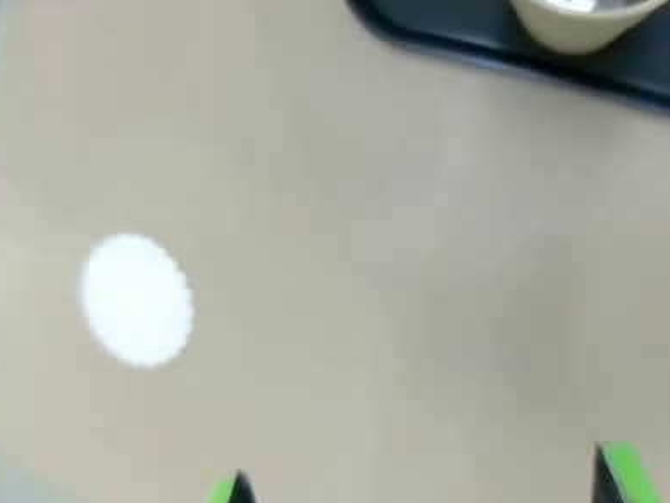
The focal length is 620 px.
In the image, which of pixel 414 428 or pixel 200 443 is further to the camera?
pixel 200 443

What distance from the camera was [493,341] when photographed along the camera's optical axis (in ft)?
1.24

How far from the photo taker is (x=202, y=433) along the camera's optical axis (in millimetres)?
457

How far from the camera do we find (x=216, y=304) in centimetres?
43.3

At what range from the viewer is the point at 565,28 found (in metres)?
0.23

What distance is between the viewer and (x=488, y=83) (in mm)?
352

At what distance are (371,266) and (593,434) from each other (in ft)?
0.59

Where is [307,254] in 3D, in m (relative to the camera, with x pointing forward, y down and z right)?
(0.405, 0.002, -0.018)

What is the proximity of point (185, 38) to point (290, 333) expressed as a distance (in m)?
0.21

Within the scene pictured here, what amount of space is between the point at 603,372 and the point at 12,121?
0.48m

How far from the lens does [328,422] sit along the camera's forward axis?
422 mm

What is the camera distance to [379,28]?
35.8 cm

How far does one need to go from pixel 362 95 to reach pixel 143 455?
331 mm

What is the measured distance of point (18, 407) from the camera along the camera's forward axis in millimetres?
523

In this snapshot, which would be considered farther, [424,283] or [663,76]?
[424,283]

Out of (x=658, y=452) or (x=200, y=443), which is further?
(x=200, y=443)

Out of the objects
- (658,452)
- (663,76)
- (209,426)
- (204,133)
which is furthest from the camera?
(209,426)

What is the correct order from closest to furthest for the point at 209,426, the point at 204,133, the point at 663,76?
1. the point at 663,76
2. the point at 204,133
3. the point at 209,426

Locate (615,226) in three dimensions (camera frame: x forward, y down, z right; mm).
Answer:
(342, -14, 164)

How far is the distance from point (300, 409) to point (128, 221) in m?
0.18

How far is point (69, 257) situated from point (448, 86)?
31.7cm

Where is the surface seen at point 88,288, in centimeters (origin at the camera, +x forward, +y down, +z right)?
(46.9, 2.9, -19.4)

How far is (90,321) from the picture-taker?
0.47 m
